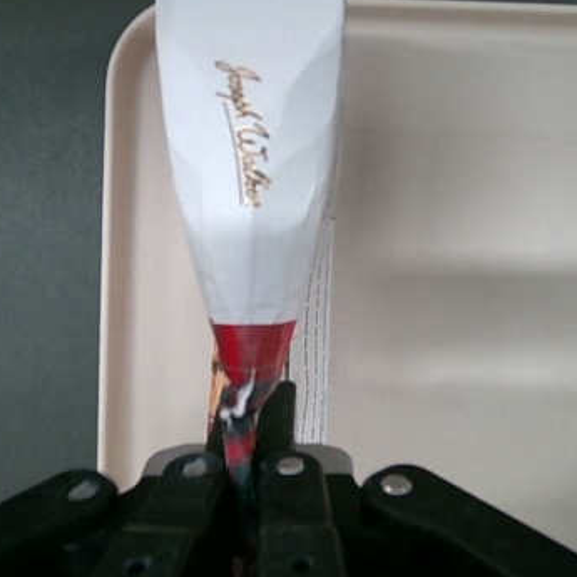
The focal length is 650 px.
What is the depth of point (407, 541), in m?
0.100
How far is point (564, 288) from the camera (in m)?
0.251
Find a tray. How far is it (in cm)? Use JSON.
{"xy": [566, 291], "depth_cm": 25.1}
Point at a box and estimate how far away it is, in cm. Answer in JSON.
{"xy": [253, 107], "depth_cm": 11.9}
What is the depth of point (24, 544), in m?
0.095
